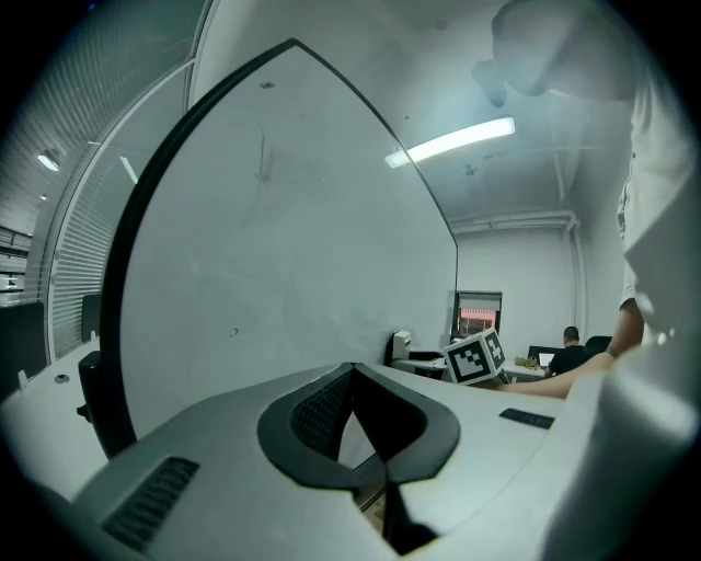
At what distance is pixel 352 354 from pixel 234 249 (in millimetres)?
217

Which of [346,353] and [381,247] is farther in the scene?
[381,247]

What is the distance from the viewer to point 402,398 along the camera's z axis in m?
0.07

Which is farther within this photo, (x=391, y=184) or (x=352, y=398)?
(x=391, y=184)

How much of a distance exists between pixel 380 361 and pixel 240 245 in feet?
1.00

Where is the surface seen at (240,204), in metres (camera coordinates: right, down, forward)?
(-0.107, -0.075, 0.135)

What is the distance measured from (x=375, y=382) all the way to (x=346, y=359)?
17.3 cm

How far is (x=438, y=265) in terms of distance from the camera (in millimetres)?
602

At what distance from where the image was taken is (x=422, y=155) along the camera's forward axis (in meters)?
1.42

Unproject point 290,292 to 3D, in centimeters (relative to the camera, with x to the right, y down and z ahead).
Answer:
(-6.6, 1.2, 17.8)

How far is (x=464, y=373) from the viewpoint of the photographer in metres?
0.19

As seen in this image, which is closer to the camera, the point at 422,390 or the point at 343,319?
the point at 422,390

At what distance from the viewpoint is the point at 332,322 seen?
22.1cm

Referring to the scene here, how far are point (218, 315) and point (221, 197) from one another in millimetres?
108

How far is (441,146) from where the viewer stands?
1.24m

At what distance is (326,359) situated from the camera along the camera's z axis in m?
0.21

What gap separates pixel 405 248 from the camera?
1.255 feet
